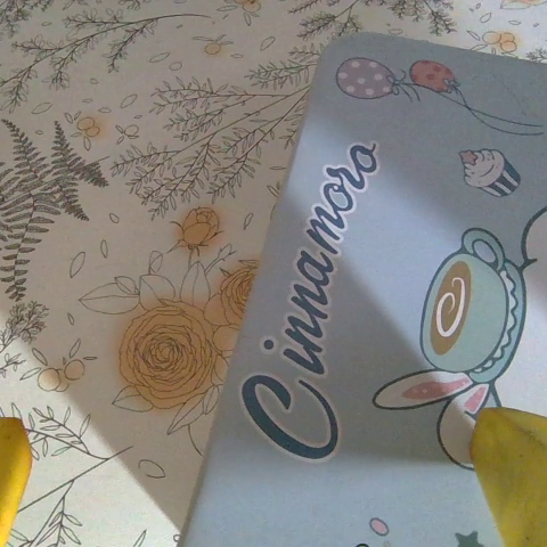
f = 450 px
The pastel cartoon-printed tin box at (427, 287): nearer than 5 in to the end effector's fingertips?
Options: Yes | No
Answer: Yes
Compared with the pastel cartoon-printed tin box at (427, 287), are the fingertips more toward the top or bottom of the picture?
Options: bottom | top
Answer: bottom
